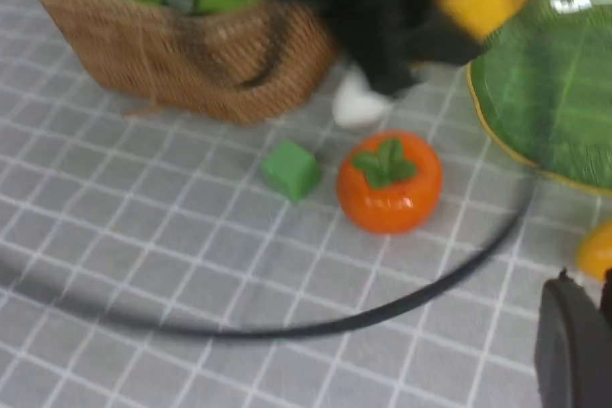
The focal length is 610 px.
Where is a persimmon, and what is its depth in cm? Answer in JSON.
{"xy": [389, 174], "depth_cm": 46.3}
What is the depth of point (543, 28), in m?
0.58
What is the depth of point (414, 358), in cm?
43.2
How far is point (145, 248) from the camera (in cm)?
52.5
